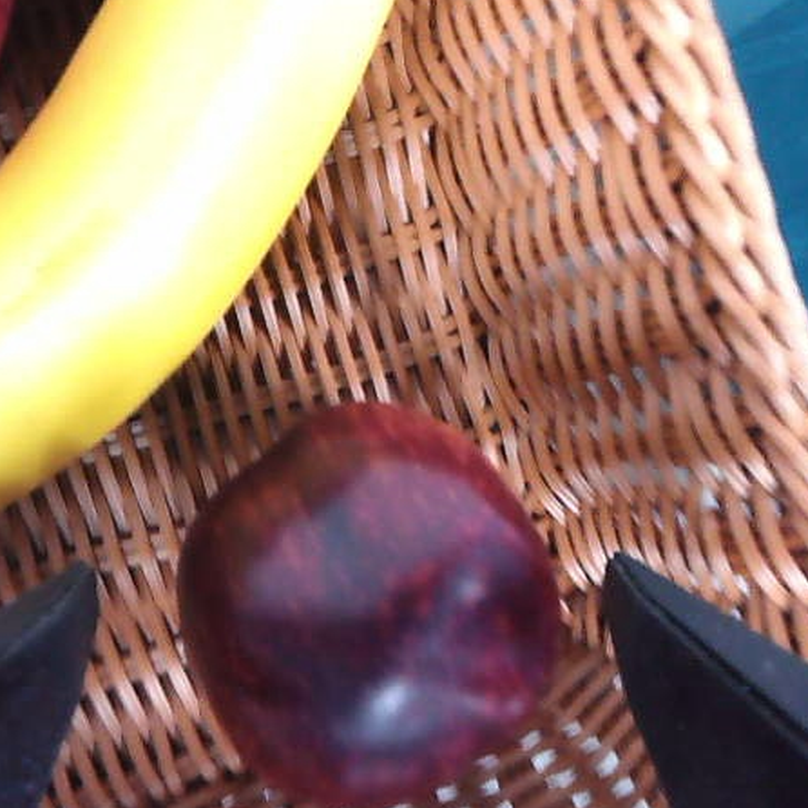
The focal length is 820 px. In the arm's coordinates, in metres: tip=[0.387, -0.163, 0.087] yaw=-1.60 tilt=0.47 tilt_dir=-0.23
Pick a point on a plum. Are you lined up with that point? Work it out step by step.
Plum: at (366, 609)
Going straight down, the gripper lands at: (360, 581)
Offset right in the picture: about 0.000 m
Offset up in the picture: about -0.001 m
Picture right, in the arm's axes = (cos(yaw), sin(yaw)) = (cos(-1.60), sin(-1.60)) = (-0.029, -1.000)
Picture up, in the arm's axes = (-sin(yaw), cos(yaw)) = (1.000, -0.029)
Move = offset right * picture right + offset up * picture up = 0.000 * (-0.029, -1.000) + (-0.001) * (1.000, -0.029) = (-0.001, 0.000) m
New position = tip + move = (0.387, -0.163) + (-0.001, 0.000) = (0.386, -0.163) m
Distance to move = sqrt((-0.001)^2 + 0.000^2) = 0.001 m
Lined up (within 0.02 m)? 0.001 < 0.02, so yes
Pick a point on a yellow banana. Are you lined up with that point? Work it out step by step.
Yellow banana: at (71, 290)
Going straight down, the gripper lands at: (360, 581)
Offset right in the picture: about -0.043 m
Offset up in the picture: about 0.045 m
Picture right, in the arm's axes = (cos(yaw), sin(yaw)) = (cos(-1.60), sin(-1.60)) = (-0.029, -1.000)
Picture up, in the arm's axes = (-sin(yaw), cos(yaw)) = (1.000, -0.029)
Move = offset right * picture right + offset up * picture up = -0.043 * (-0.029, -1.000) + 0.045 * (1.000, -0.029) = (0.046, 0.042) m
New position = tip + move = (0.387, -0.163) + (0.046, 0.042) = (0.433, -0.121) m
Distance to move = sqrt(0.046^2 + 0.042^2) = 0.062 m
Lined up (within 0.02 m)? 0.062 >= 0.02, so no
